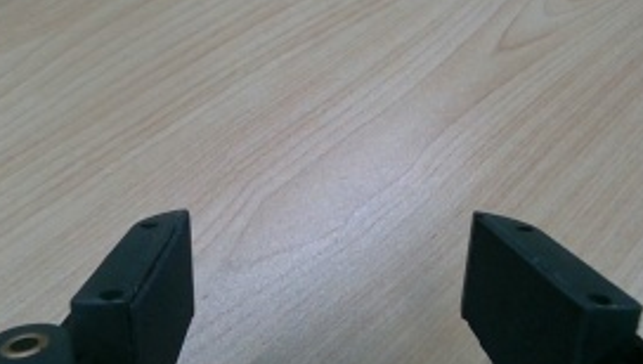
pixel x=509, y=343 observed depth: 0.086 m.
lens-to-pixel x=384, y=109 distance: 0.174 m.
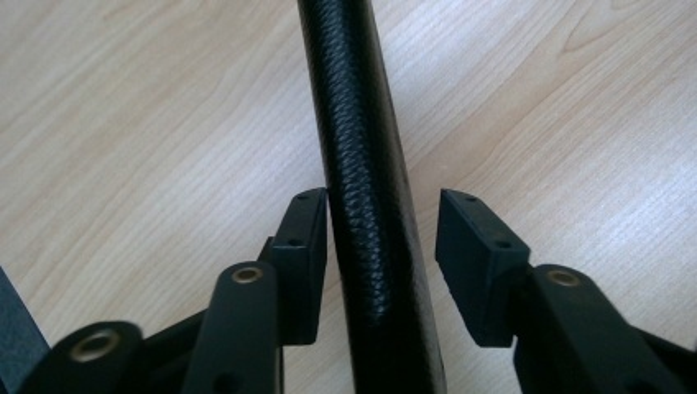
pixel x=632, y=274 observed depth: 0.162 m.
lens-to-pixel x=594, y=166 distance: 0.171 m.
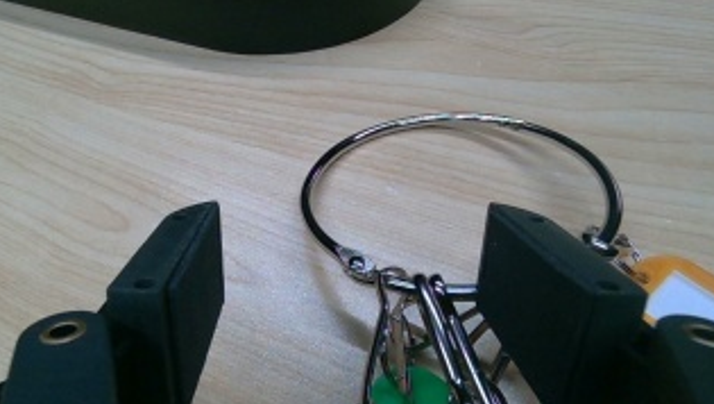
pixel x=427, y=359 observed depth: 0.124 m.
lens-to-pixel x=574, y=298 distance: 0.073 m.
